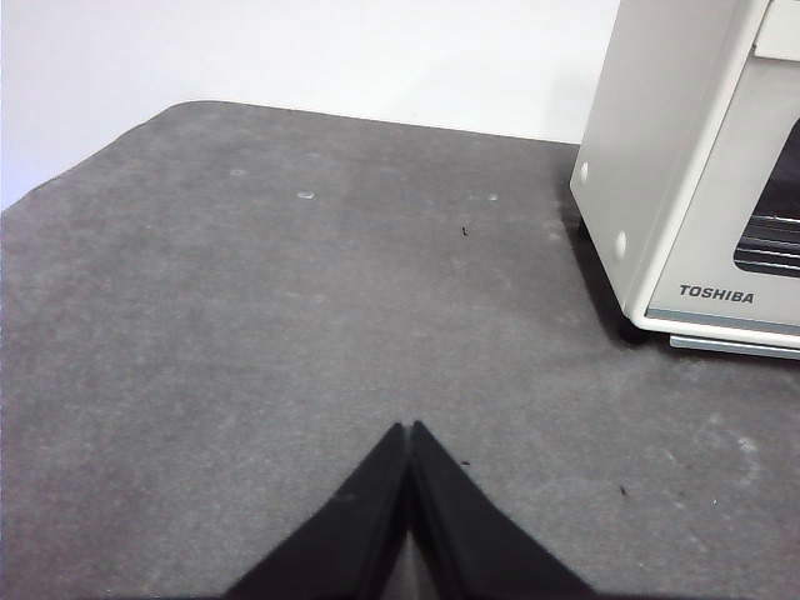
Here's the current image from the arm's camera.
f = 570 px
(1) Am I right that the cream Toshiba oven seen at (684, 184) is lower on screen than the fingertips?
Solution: no
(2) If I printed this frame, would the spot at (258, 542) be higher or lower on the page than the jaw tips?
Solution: lower
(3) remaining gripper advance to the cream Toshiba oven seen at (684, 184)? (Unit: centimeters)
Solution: 18.6 cm
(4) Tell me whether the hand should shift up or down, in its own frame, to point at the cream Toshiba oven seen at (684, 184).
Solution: up
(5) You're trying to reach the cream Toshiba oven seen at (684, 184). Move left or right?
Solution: right
